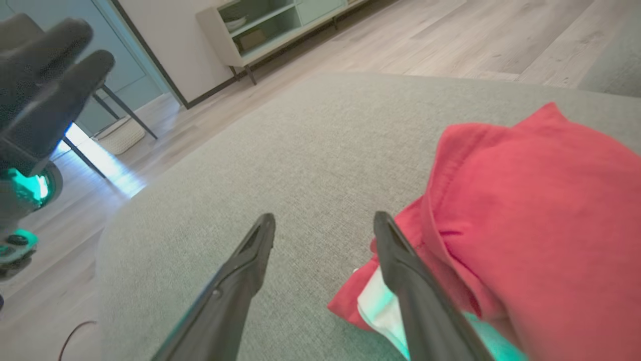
[request] Of the spot at pixel x=185, y=335 and the spot at pixel x=483, y=225, is the latter farther from the camera?
A) Yes
B) No
[reply] A) Yes
[request] The spot at pixel x=320, y=295 vs the spot at pixel x=158, y=235: is the first one farther from the camera?
A) Yes
B) No
[reply] B) No
[request] The spot at pixel x=324, y=39 farther than the spot at pixel x=93, y=226 by?
A) 1670 millimetres
B) 3349 millimetres
C) 833 millimetres
D) 415 millimetres
[reply] C) 833 millimetres
